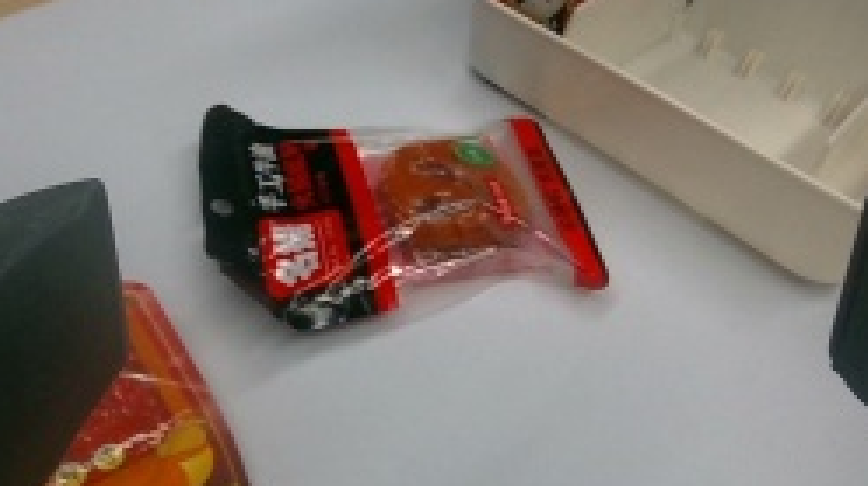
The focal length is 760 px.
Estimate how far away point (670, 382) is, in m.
0.277
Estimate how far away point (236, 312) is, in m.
0.277
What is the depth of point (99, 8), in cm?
40.1
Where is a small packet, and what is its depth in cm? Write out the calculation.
Pixel: (351, 215)
Opposite edges: (205, 214), (589, 231)
Size in the image = sqrt((589 - 205)**2 + (231 - 214)**2) = 384 px
Real size ~ 15.0 cm
Depth = focal length * real size / size in the image = 760 * 15.0 / 384 = 29.7 cm
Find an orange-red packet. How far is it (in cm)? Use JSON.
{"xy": [155, 463], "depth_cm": 22.2}
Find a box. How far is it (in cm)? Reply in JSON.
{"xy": [803, 68], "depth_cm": 39.7}
